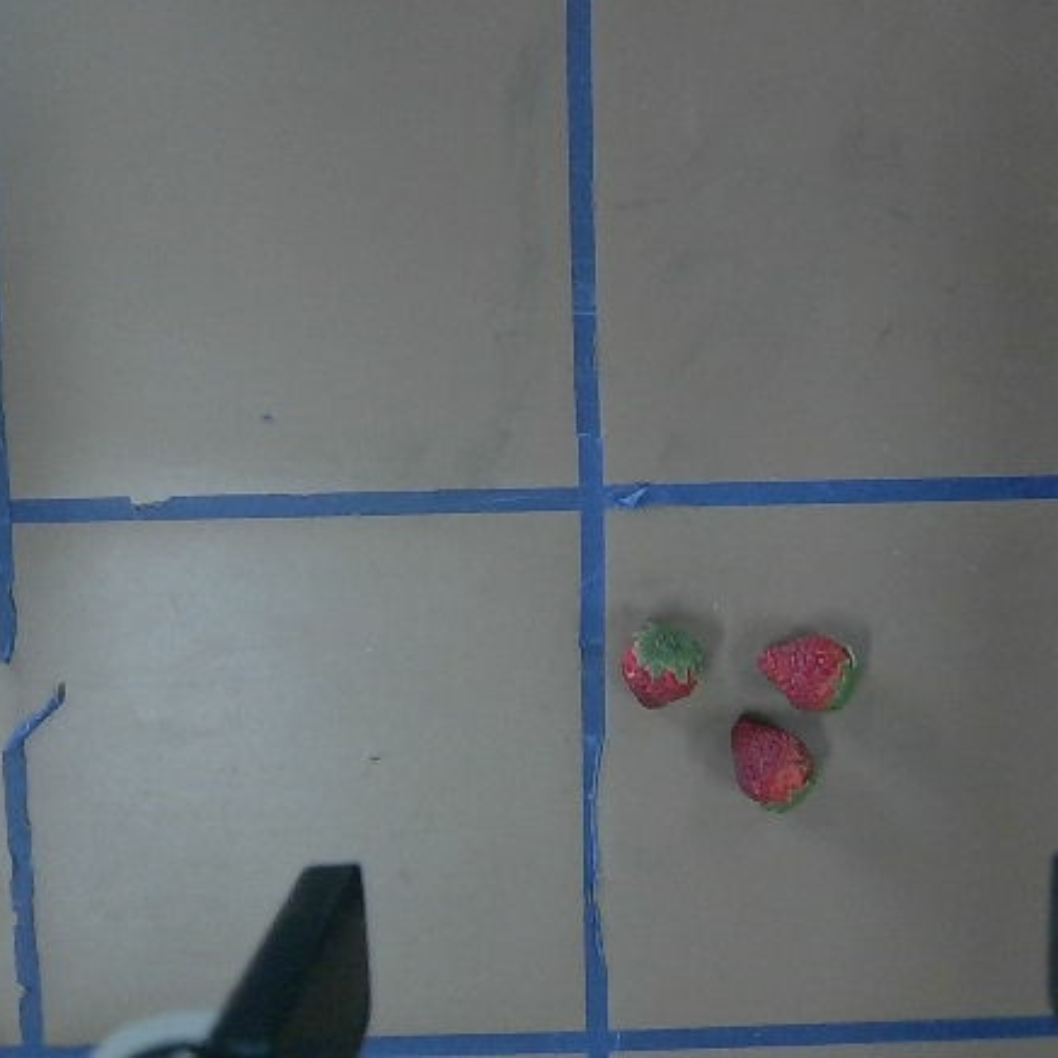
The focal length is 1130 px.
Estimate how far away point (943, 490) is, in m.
0.470
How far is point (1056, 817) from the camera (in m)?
0.484
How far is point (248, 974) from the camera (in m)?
0.119
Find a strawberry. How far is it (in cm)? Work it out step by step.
Location: (664, 664)
Edge pixels: (641, 704), (683, 633)
Span in the image = √((683 - 641)² + (704 - 633)²) = 82 px
True span ≈ 3.3 cm
Depth = focal length × true span / span in the image = 1130 × 3.3 / 82 = 45.5 cm
